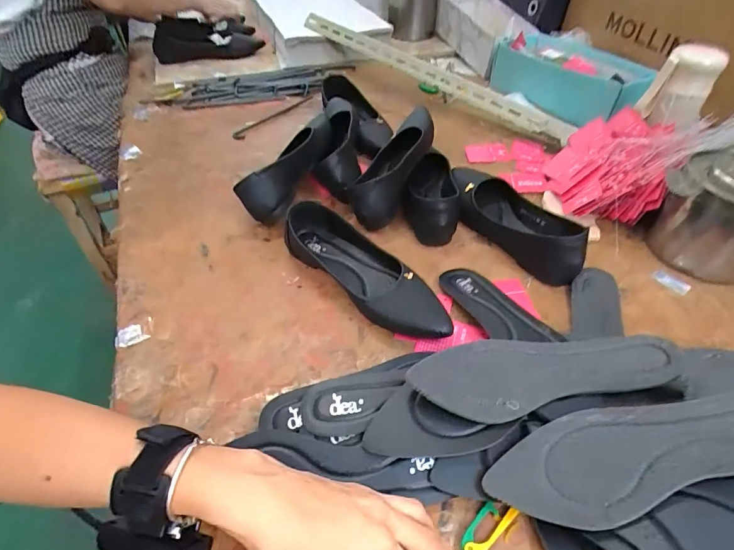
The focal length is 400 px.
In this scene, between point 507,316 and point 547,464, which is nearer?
point 547,464

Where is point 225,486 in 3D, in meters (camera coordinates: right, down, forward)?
(-0.086, 0.130, 0.247)

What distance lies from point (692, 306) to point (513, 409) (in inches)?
11.21

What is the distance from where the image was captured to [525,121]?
702mm

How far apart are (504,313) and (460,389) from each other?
0.115 meters

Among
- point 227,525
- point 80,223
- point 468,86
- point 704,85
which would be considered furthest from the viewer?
point 80,223

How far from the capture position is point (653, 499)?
0.280 meters

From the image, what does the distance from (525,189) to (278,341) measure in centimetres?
44.5

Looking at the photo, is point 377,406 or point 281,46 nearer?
point 377,406

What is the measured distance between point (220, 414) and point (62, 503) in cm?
14.0

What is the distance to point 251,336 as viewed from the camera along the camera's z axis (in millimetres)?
448

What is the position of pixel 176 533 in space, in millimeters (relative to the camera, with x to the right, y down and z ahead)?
(-125, 170, 265)

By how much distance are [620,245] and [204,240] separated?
0.563 m

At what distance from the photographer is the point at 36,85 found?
3.004 feet

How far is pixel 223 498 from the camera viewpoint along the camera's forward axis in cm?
24.2

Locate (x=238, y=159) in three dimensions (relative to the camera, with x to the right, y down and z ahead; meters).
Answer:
(-0.237, -0.213, 0.744)

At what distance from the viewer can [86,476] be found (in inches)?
9.74

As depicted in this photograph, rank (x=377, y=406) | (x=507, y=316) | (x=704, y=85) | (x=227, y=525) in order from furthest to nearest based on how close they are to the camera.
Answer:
1. (x=704, y=85)
2. (x=507, y=316)
3. (x=377, y=406)
4. (x=227, y=525)

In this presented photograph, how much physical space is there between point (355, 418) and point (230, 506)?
141mm

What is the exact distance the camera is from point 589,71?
78.6 cm

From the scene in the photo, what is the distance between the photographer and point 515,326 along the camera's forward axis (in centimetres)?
41.6

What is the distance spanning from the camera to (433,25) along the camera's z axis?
3.406 ft

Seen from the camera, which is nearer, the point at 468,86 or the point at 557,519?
the point at 557,519
